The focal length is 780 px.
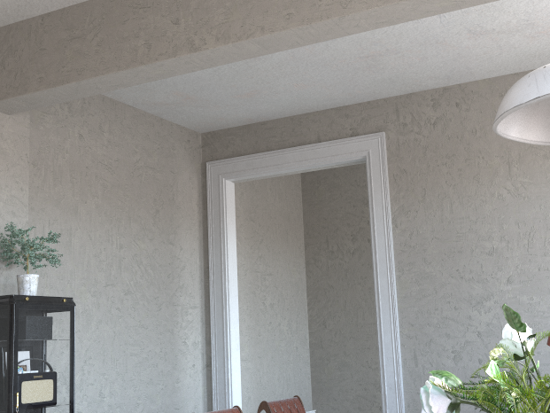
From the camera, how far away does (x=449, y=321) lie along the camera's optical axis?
6.71 metres

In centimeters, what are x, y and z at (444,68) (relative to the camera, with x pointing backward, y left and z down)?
(-655, -142, -116)

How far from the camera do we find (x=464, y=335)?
6.63 metres

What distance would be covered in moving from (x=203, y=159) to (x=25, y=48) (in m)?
3.11

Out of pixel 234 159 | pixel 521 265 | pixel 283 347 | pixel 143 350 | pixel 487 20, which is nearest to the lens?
pixel 487 20

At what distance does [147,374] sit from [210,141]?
2500mm

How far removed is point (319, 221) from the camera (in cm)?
1003

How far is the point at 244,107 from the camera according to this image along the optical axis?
7.40 metres

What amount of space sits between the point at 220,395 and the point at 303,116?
2.83 metres

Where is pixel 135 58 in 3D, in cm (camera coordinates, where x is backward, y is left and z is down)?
(-478, 85, -90)

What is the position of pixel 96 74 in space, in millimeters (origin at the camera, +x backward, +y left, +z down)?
(-4910, 1116, -821)

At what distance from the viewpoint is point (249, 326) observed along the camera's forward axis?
28.3 ft

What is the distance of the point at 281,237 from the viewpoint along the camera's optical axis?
31.3 ft

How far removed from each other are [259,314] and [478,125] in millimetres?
3416

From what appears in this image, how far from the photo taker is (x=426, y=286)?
6.85 metres

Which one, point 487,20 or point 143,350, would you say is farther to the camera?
point 143,350

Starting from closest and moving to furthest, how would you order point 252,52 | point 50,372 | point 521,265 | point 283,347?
point 252,52, point 50,372, point 521,265, point 283,347

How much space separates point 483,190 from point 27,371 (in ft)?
13.0

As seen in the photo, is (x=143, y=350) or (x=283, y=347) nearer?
(x=143, y=350)

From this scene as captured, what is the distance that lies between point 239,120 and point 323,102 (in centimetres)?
94

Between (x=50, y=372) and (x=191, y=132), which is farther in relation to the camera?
(x=191, y=132)

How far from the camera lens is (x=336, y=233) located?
9.89 meters

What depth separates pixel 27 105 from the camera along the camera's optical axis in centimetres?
541
